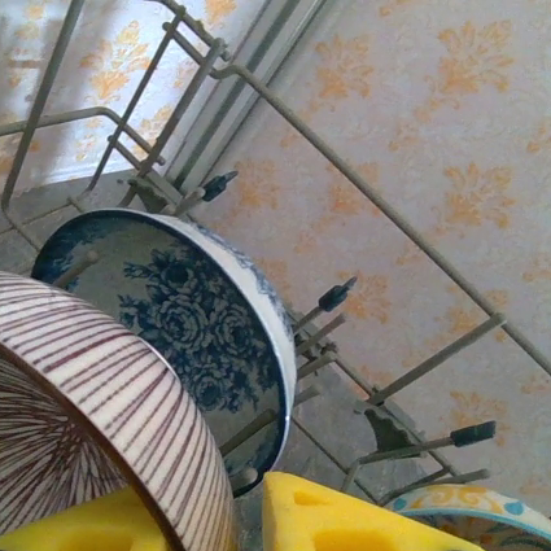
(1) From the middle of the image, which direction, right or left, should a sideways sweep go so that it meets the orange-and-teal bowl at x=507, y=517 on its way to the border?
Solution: Right.
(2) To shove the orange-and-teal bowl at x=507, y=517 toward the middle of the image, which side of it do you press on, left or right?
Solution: Right.
